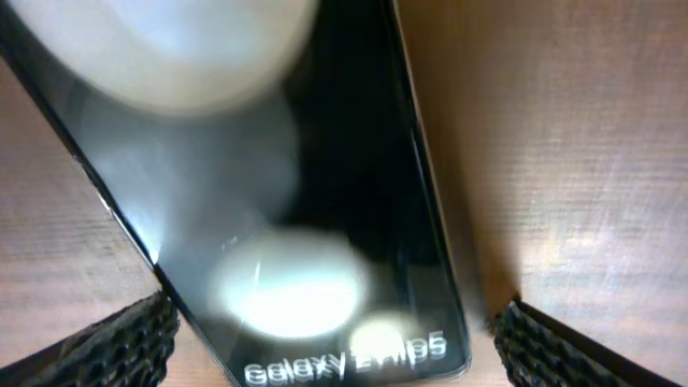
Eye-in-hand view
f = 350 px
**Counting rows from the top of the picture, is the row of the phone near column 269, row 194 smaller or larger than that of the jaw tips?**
Smaller

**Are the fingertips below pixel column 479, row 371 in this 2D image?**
No

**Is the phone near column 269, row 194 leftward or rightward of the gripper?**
Left

